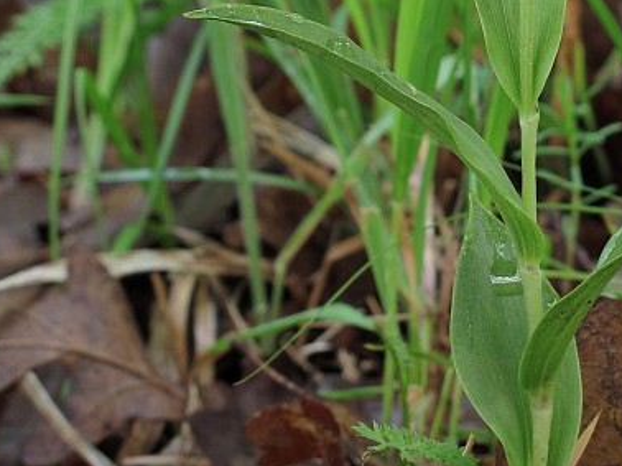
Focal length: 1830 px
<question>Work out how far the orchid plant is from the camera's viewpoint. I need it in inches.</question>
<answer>10.6 in</answer>
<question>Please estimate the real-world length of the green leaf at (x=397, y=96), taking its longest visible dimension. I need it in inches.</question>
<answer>2.2 in</answer>
